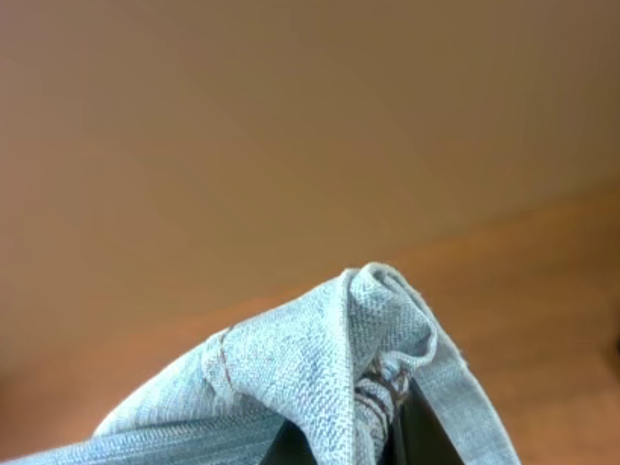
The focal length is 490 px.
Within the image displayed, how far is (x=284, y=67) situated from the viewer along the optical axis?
530 millimetres

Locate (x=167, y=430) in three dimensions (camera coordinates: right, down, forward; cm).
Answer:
(-3.0, 4.3, 11.1)

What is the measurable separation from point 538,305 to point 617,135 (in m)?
0.24

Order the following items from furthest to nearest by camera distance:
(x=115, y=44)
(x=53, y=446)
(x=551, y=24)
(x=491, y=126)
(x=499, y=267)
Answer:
(x=53, y=446) → (x=499, y=267) → (x=491, y=126) → (x=115, y=44) → (x=551, y=24)

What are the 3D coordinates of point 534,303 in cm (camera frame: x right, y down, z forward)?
(28.1, 9.0, 59.0)

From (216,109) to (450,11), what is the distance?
0.912 ft

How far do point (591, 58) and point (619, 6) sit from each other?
2.27 inches

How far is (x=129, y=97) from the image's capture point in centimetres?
56.5

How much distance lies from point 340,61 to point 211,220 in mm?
290

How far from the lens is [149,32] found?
1.680 feet

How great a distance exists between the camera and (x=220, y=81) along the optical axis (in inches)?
21.43

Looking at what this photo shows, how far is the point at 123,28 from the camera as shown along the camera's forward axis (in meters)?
0.51

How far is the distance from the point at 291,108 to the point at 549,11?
0.29 metres

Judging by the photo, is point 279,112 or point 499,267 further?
point 499,267

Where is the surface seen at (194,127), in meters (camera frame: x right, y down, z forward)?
(-0.132, -0.122, 0.588)

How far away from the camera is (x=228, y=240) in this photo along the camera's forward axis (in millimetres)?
718

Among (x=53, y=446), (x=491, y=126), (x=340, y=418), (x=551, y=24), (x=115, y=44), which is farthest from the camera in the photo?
(x=53, y=446)

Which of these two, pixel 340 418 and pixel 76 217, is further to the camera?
pixel 76 217

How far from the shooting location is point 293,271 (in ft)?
2.51

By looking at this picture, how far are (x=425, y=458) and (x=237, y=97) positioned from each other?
1.761 ft

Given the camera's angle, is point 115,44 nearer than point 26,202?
Yes

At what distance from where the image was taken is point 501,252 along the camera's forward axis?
0.67 meters

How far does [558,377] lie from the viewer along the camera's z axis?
0.52m
